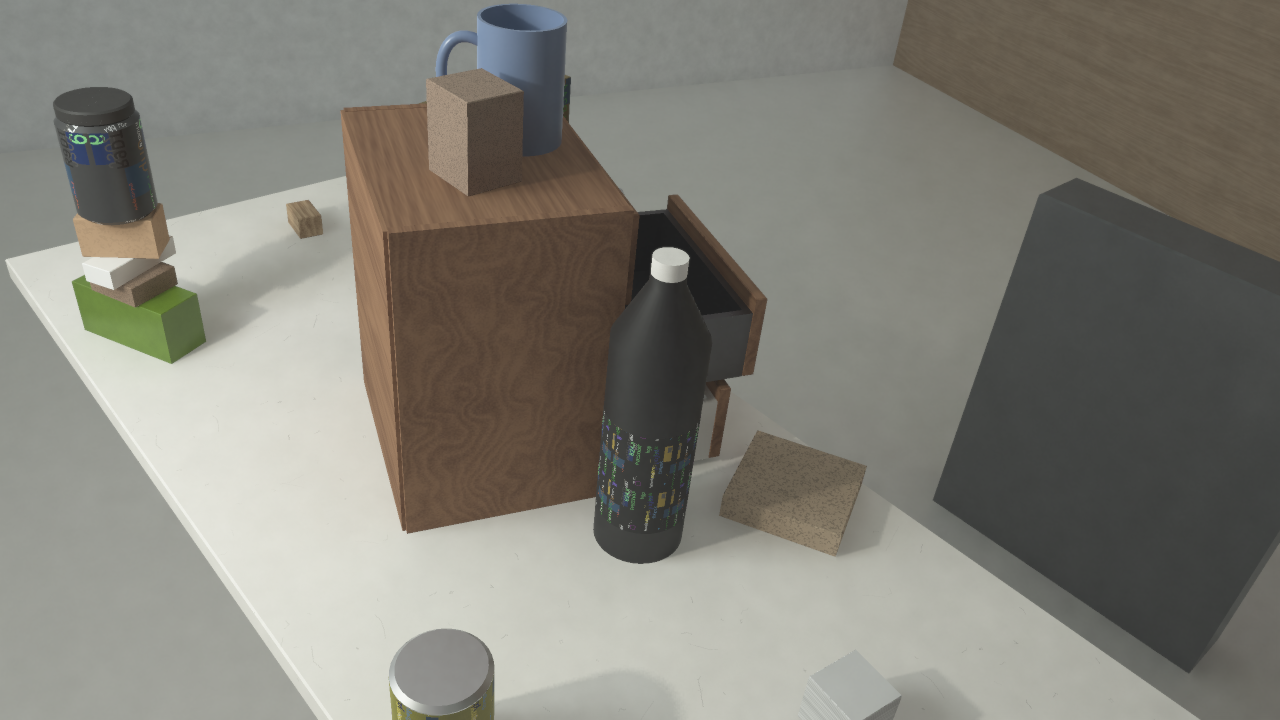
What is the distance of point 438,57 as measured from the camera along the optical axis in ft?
2.93

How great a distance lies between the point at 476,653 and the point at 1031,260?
1637mm

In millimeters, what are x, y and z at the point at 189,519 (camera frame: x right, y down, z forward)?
(-428, 151, 959)

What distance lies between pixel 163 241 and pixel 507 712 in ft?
2.19

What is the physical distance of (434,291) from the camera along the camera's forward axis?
825 mm

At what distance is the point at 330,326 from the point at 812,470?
609 mm

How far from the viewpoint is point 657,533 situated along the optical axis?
0.94 metres

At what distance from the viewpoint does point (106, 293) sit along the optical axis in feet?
3.69

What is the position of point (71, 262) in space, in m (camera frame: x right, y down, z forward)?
(-0.733, -0.126, 1.302)

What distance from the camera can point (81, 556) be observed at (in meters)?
2.07

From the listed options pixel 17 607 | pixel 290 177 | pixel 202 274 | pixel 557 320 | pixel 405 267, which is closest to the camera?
pixel 405 267

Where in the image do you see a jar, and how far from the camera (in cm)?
(105, 155), 102.2 cm

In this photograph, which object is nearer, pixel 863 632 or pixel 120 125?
pixel 863 632

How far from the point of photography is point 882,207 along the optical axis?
12.308 ft

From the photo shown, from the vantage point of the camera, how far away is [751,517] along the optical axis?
100.9 cm

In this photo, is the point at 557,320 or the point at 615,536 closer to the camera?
the point at 557,320

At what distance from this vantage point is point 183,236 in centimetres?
137.9

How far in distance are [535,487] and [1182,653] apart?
5.542ft

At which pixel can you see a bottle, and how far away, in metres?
[651,415], 0.859 metres
